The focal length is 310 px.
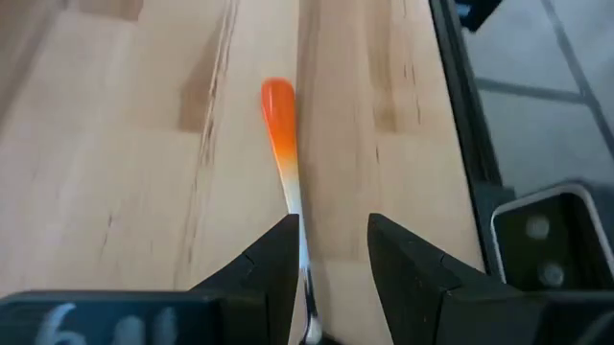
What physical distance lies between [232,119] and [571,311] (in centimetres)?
14.2

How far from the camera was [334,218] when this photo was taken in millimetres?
142

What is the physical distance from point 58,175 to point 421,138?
17.2 cm

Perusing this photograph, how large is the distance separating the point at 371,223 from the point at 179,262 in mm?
77

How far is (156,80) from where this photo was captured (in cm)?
15.3

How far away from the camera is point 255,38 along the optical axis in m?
0.176

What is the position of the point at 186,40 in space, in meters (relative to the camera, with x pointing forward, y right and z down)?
(0.166, -0.066, -0.072)

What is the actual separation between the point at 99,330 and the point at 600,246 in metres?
0.137

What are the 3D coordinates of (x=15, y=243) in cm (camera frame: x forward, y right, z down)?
(11.4, -10.8, 2.5)

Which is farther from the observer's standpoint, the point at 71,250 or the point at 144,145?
the point at 144,145

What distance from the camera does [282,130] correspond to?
5.96 inches

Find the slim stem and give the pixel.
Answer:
(299, 225)

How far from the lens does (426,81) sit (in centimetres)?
18.8

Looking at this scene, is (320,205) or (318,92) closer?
(320,205)

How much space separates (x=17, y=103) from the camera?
0.135 metres

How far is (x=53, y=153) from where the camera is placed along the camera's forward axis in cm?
12.9

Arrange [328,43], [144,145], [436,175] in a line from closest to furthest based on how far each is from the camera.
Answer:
1. [144,145]
2. [436,175]
3. [328,43]

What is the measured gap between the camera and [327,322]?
123 millimetres
